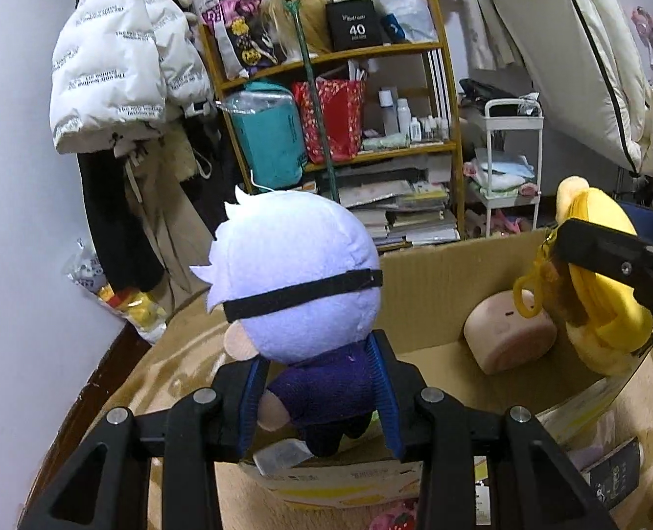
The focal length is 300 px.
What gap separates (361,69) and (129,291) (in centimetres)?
99.0

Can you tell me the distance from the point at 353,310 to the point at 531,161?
54.25 inches

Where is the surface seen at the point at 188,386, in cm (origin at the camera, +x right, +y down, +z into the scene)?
(-15.3, 13.6, 29.3)

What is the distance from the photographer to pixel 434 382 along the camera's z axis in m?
0.23

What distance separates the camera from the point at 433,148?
2.733ft

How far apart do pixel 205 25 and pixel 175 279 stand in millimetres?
822

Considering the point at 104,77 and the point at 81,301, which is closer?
the point at 104,77

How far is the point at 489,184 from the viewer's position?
74.1 cm

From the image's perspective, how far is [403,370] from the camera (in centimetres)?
8.8

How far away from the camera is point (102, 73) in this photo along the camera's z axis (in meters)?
0.40

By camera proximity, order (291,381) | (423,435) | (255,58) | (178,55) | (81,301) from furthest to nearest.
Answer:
(81,301)
(255,58)
(178,55)
(291,381)
(423,435)

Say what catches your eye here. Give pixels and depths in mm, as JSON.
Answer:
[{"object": "open cardboard box", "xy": [424, 304], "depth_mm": 240}, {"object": "beige plush", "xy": [508, 330], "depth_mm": 201}, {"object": "plush doll", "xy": [296, 293], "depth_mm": 92}, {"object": "brown blanket", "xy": [185, 372], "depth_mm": 315}]

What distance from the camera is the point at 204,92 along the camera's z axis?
2.224ft

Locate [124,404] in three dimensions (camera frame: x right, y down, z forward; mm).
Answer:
(-264, 185, 300)

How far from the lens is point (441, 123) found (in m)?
0.85

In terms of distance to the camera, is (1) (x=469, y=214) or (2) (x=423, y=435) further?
(1) (x=469, y=214)

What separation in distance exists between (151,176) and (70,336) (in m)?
0.61

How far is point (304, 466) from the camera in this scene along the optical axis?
100 millimetres
